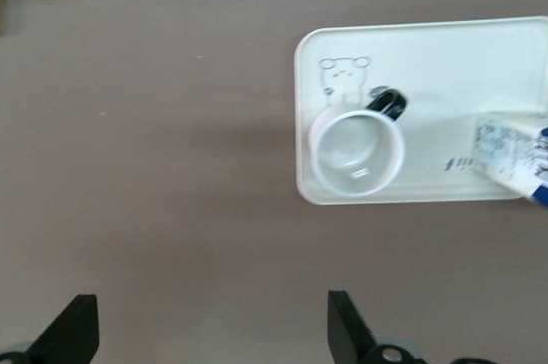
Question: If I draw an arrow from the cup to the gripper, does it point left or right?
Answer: Left

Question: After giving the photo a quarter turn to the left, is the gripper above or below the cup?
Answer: Below

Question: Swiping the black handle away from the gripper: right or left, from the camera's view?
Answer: Right

